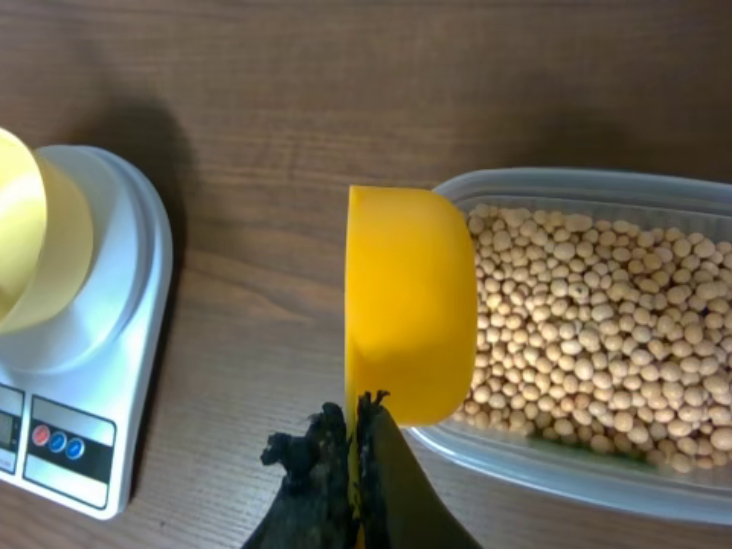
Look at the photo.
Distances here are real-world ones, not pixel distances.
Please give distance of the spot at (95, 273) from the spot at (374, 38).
21.6 cm
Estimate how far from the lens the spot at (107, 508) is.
28.4 cm
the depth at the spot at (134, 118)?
33.2 cm
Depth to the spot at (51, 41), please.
35.9 cm
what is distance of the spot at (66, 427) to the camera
29.2 cm
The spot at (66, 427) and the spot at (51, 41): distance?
28.5 cm
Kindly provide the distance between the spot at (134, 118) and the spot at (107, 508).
25.2 cm
